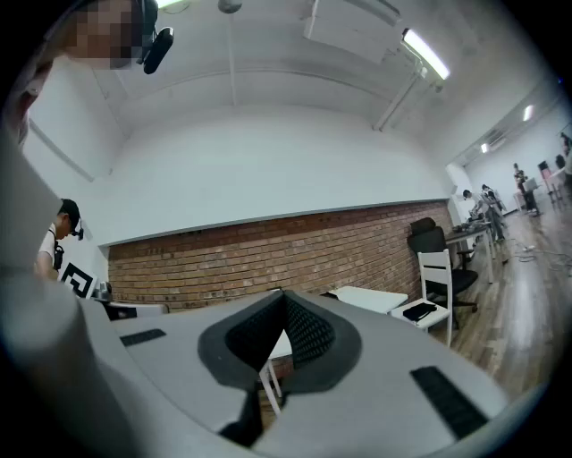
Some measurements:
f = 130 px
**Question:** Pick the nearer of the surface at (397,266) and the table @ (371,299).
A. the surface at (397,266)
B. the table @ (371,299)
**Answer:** B.

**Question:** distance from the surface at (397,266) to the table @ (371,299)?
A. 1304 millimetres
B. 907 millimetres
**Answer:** B.

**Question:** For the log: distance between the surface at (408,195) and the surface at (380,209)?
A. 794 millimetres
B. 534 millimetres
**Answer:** B.

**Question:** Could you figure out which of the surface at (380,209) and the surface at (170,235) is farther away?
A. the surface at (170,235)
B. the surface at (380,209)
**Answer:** B.

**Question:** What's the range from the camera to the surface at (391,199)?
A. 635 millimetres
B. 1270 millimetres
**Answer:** B.

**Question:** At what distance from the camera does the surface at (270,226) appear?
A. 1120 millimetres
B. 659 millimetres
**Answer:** A.

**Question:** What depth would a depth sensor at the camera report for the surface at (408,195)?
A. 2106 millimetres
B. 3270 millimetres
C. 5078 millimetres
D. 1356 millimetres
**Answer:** D.

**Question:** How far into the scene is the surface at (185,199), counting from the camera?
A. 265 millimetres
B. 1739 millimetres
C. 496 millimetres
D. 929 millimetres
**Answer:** D.

